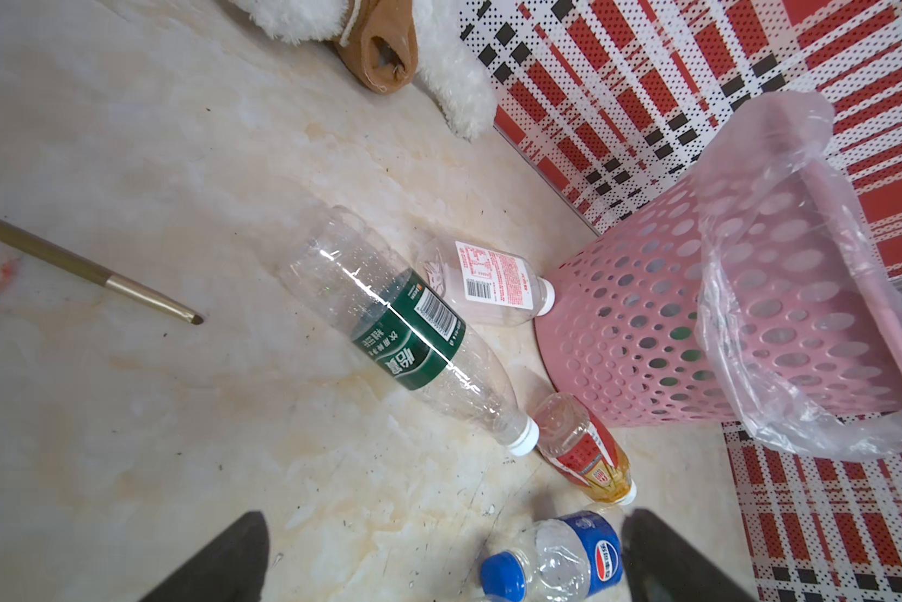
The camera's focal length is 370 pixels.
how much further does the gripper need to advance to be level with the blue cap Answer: 9.1 centimetres forward.
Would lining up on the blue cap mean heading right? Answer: yes
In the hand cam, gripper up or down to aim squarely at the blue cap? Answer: Direction: down.
